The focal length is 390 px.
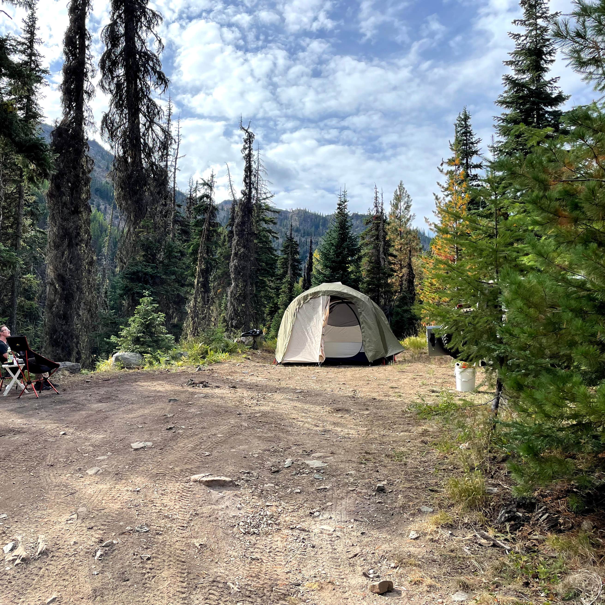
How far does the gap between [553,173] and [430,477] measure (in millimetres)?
2698

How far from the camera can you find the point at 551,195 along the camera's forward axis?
2.48m

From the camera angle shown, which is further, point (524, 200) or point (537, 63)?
point (537, 63)

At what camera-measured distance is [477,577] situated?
2262mm

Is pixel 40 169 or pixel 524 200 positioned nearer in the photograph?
pixel 524 200

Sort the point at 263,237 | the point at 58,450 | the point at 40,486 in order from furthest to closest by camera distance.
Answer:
the point at 263,237
the point at 58,450
the point at 40,486

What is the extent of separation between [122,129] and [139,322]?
7.67 meters

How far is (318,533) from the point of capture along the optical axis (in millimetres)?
2762

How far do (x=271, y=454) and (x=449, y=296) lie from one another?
2.59 m

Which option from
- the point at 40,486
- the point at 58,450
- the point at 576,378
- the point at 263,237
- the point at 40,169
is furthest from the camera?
the point at 263,237

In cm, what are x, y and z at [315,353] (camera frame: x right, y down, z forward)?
(37, 146, 1104)

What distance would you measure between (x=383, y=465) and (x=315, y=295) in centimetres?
800

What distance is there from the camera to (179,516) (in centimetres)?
282

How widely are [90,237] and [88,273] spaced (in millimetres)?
1426

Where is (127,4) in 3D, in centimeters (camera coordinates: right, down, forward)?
(-574, -975, 1266)

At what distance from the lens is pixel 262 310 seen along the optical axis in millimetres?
31062

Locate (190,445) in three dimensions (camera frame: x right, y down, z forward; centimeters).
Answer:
(-119, 153, 413)

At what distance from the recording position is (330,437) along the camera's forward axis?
466 centimetres

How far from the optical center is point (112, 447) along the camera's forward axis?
403 centimetres

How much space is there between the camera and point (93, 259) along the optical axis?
13039 mm

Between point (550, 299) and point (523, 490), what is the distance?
121 centimetres

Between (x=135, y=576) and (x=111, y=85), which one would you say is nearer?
(x=135, y=576)

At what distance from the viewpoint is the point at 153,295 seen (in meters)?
14.6
